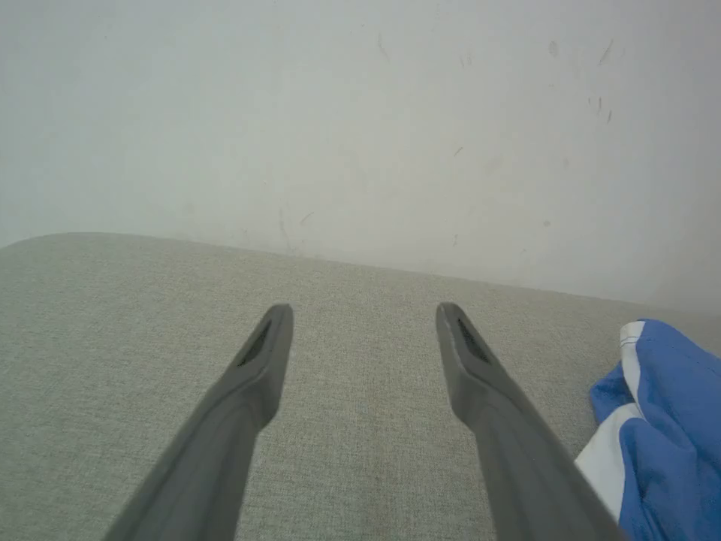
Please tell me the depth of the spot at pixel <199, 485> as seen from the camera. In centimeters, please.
5.9
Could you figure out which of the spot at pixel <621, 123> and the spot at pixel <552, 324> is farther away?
spot at pixel <621, 123>
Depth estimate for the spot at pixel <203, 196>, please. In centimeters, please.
56.7
